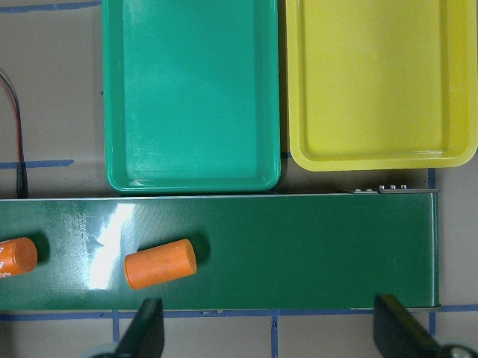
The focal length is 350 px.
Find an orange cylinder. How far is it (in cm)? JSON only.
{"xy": [161, 264], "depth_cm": 43.8}
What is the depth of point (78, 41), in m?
0.524
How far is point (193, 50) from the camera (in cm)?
51.7
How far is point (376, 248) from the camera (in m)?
0.452
